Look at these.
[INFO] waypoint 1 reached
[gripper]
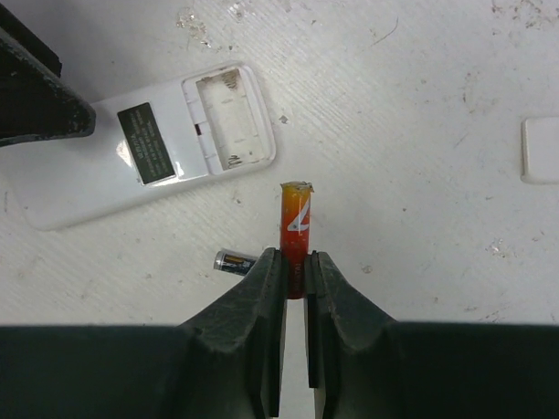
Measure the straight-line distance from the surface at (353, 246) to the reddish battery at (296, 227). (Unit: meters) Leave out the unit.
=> 0.088
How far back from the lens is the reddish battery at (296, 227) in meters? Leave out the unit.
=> 0.139
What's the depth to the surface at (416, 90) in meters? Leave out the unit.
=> 0.204
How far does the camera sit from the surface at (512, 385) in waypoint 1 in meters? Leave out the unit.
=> 0.030
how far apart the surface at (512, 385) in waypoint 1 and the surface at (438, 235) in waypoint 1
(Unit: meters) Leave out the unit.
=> 0.199
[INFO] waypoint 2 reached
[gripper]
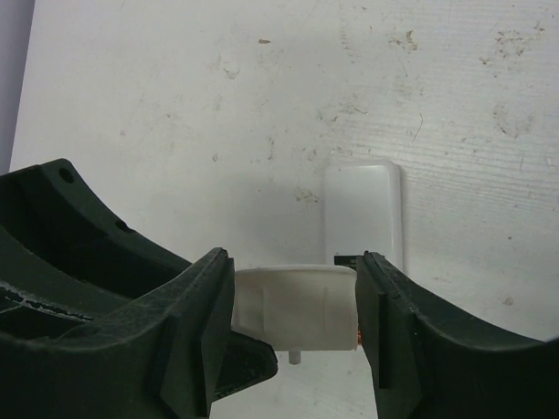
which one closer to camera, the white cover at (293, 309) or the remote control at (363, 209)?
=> white cover
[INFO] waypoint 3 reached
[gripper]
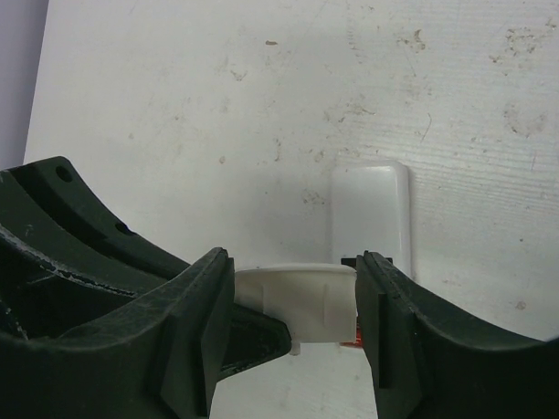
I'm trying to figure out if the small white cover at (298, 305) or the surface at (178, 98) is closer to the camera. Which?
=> small white cover at (298, 305)
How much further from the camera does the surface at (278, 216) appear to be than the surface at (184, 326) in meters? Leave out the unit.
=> 0.249
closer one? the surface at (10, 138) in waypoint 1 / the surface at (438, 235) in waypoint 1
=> surface at (10, 138) in waypoint 1
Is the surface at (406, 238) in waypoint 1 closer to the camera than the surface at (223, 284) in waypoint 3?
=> nope
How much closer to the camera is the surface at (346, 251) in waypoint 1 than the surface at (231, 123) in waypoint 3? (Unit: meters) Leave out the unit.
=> 0.140
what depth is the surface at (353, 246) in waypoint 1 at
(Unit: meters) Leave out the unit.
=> 0.219
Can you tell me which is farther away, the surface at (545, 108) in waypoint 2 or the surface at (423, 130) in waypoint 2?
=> surface at (423, 130) in waypoint 2
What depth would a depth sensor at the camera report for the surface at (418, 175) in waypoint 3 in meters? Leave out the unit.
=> 0.264
